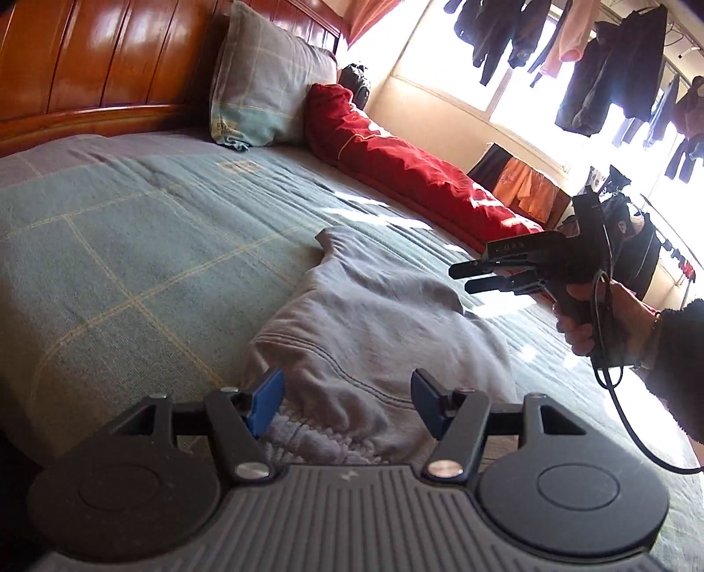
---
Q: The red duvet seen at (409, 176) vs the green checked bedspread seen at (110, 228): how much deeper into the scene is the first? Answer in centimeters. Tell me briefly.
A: By about 59.5 centimetres.
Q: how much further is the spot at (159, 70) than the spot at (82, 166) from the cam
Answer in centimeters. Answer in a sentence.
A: It's 16.7 centimetres deeper.
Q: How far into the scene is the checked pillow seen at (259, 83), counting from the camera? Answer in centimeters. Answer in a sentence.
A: I'd say 65.9 centimetres.
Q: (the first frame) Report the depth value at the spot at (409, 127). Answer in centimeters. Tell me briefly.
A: Maybe 222.5 centimetres.
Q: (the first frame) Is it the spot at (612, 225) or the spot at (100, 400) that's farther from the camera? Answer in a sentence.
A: The spot at (612, 225), it's more distant.
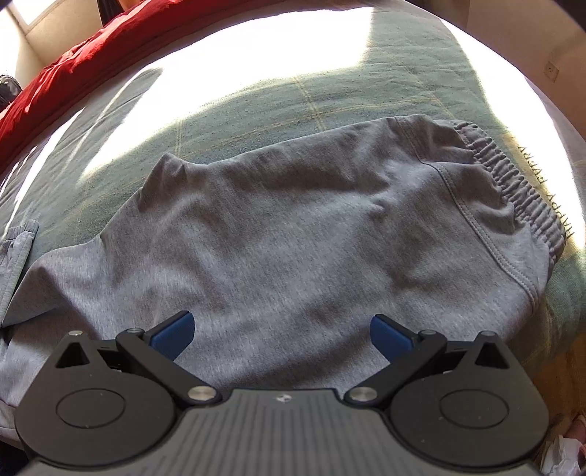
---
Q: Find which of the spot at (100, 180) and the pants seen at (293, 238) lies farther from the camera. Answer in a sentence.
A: The spot at (100, 180) sits farther back.
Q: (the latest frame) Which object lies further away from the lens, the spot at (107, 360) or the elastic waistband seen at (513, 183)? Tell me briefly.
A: The elastic waistband seen at (513, 183), by depth.
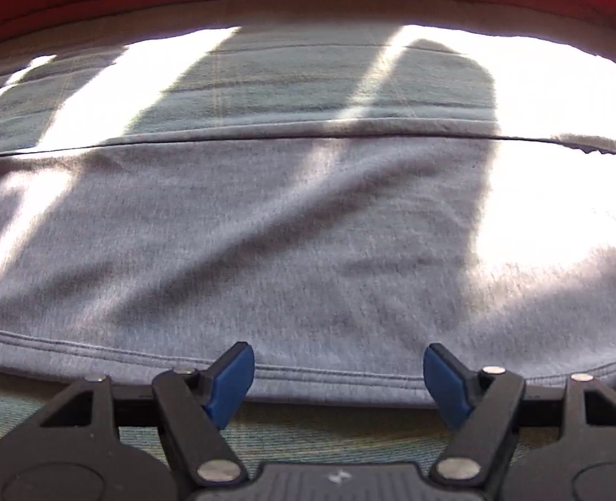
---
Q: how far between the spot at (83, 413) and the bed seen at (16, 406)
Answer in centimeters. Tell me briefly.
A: 15.1 centimetres or so.
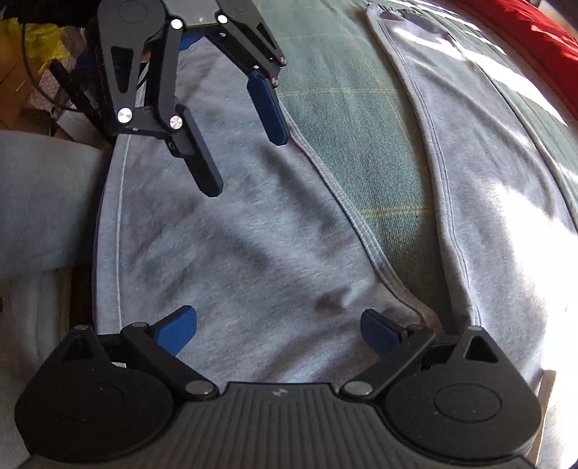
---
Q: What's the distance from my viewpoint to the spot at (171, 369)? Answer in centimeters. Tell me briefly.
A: 6.4 centimetres or so.
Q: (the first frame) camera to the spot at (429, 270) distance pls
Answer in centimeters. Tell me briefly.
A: 54.9 centimetres.
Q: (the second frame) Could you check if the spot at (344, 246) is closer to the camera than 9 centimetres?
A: No.
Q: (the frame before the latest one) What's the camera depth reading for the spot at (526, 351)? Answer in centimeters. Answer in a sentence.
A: Its depth is about 20.3 centimetres.
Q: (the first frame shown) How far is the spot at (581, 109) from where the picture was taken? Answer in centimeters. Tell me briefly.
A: Looks like 139.5 centimetres.
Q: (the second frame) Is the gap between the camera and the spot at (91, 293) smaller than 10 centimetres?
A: No.
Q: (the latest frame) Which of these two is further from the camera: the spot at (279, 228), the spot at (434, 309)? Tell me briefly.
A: The spot at (279, 228).
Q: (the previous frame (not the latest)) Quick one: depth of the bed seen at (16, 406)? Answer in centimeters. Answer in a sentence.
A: I'd estimate 17.1 centimetres.
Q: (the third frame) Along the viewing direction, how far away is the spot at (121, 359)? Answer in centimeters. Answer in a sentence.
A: I'd estimate 19.3 centimetres.
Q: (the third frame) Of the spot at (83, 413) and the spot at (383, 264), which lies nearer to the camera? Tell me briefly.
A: Closer: the spot at (83, 413)
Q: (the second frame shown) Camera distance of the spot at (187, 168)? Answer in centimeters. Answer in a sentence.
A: Its depth is about 24.0 centimetres.
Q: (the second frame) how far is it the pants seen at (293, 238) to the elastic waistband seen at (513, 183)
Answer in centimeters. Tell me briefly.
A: Just about 19.2 centimetres.
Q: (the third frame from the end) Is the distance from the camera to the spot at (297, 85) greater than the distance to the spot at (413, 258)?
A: Yes.
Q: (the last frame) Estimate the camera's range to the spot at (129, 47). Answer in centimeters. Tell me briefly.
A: 8.4 centimetres or so.
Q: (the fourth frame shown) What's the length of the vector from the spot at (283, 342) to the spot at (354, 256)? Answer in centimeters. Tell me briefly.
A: Straight line: 7.7 centimetres.
